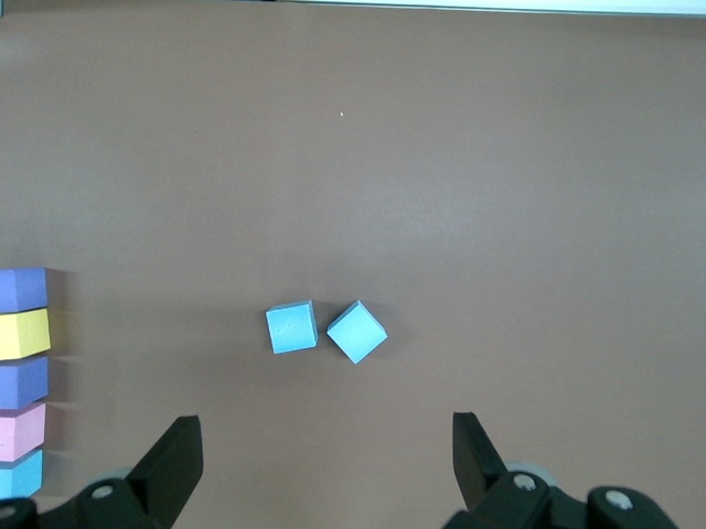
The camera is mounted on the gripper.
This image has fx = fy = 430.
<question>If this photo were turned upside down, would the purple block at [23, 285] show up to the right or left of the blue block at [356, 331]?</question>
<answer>right</answer>
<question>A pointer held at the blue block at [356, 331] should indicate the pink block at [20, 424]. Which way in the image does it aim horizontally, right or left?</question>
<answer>left</answer>
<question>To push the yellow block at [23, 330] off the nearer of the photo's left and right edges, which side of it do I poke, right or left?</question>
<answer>right</answer>
